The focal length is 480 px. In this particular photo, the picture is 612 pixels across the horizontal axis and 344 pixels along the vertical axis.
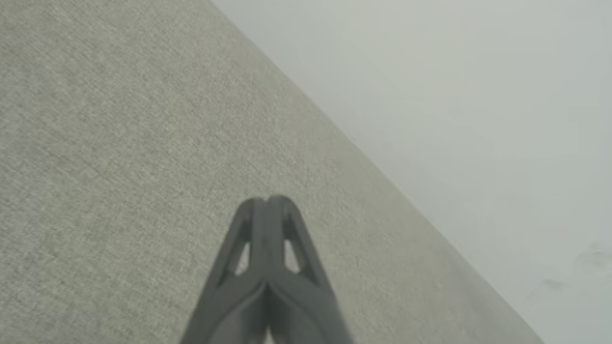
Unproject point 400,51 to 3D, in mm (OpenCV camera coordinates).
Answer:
(123, -160, 629)

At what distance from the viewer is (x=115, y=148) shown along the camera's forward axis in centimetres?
22.0

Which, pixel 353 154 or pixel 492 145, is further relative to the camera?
pixel 492 145

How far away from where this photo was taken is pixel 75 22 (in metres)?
0.247

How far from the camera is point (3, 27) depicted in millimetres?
208

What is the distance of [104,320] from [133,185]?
6.6 cm

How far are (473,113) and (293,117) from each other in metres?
0.380

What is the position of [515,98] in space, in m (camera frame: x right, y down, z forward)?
(0.288, -0.103, 0.659)

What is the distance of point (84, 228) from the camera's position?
188mm

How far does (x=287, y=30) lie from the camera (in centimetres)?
61.9

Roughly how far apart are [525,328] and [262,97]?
44.4 cm

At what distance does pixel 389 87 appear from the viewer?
66.0 cm

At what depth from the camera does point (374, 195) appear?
0.433m

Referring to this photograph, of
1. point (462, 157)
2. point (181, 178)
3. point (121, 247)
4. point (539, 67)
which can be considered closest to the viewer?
point (121, 247)

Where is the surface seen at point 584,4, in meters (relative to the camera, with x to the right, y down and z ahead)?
(0.338, -0.205, 0.580)

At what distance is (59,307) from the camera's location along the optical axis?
0.166m

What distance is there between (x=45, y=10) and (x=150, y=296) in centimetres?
15.6

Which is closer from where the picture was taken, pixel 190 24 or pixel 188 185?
pixel 188 185

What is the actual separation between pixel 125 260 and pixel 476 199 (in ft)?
2.193

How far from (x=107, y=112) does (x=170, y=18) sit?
12.8 cm

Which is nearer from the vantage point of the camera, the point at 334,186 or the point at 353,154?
the point at 334,186

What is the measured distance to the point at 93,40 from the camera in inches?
9.82

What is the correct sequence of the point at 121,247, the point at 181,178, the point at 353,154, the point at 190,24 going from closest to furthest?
the point at 121,247, the point at 181,178, the point at 190,24, the point at 353,154
